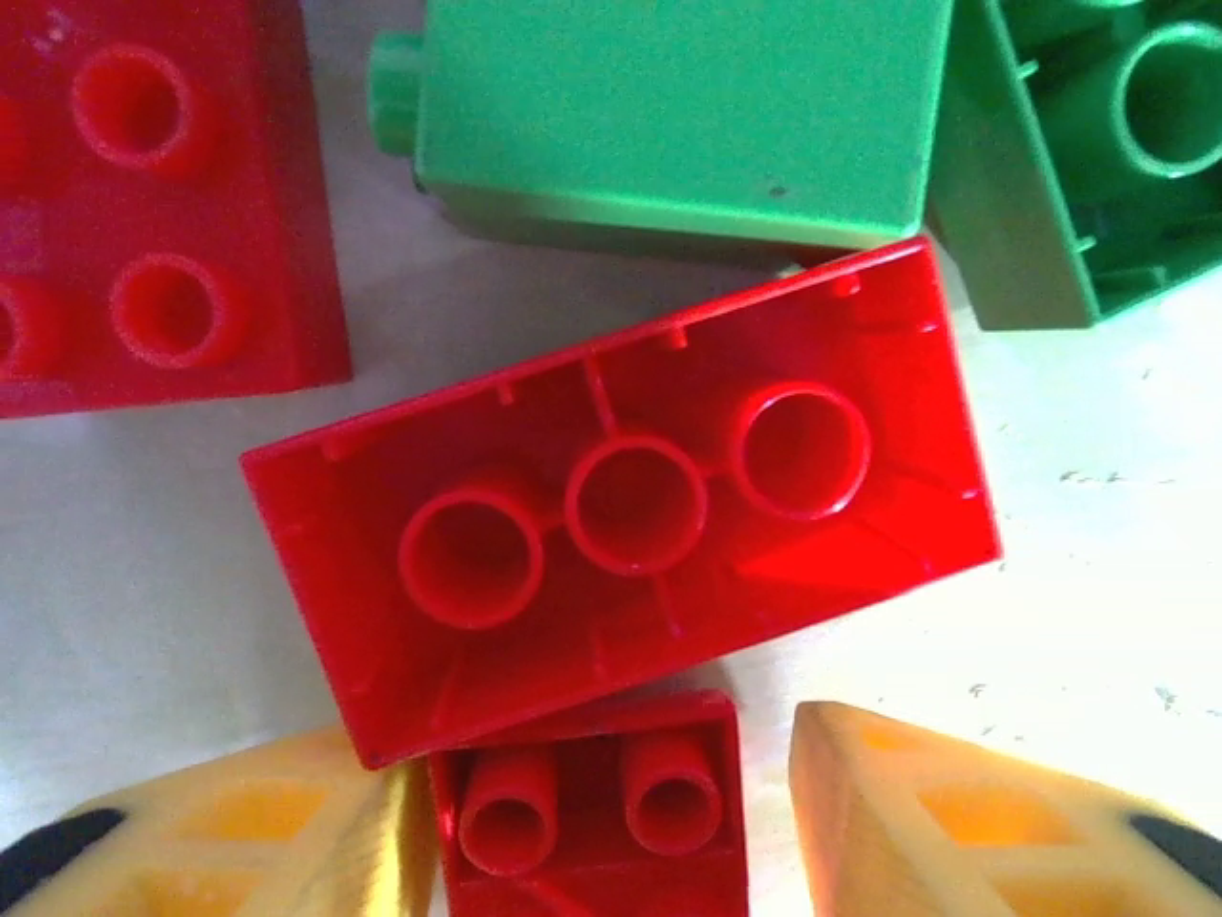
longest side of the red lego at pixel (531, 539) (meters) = 0.06
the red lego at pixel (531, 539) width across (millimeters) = 32
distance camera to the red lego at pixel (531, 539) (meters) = 0.07
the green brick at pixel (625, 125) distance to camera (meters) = 0.05
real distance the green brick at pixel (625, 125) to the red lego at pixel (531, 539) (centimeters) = 4
